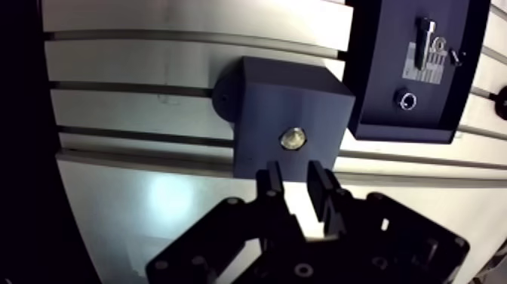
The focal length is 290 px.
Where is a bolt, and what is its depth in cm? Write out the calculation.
Pixel: (293, 139)
Endpoints: (282, 146), (303, 132)
Span in the image = √((303 - 282)² + (146 - 132)²) = 25 px
True span ≈ 1.8 cm
Depth = focal length · true span / span in the image = 290 · 1.8 / 25 = 20.9 cm
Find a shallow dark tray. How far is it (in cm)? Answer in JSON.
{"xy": [381, 75], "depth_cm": 23.7}
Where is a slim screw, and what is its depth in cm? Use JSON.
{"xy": [425, 34], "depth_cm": 20.7}
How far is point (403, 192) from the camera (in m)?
0.31
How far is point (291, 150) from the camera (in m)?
0.20
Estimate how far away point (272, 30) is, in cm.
22.4
